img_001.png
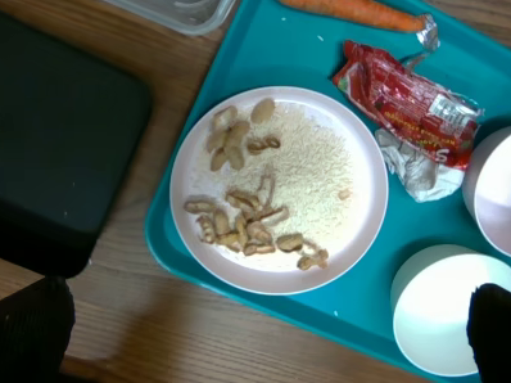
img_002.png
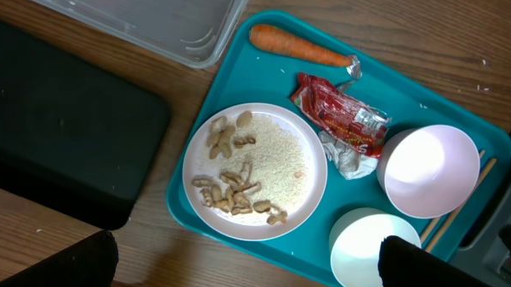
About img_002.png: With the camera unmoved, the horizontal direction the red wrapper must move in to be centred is left.
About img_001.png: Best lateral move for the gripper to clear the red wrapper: left.
